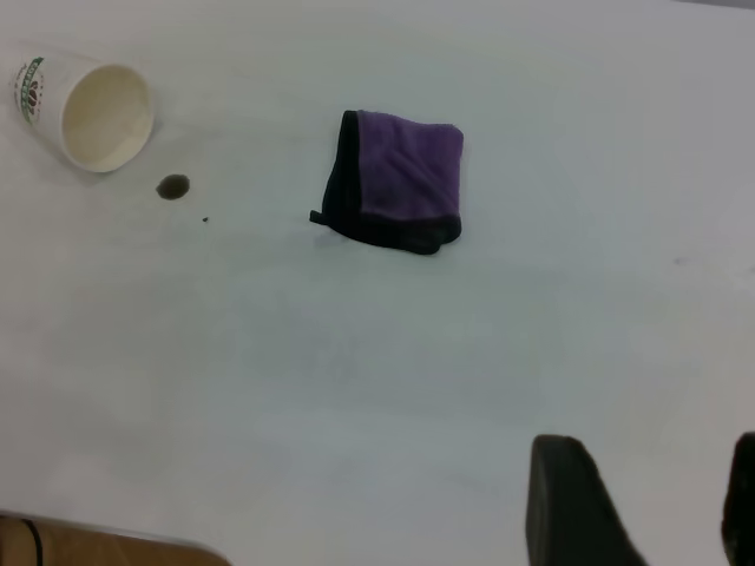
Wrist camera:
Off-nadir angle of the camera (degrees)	31°
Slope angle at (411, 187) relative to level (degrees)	7°
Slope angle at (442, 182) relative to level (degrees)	15°
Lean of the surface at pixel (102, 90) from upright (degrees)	12°
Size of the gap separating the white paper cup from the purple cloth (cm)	17.4 centimetres
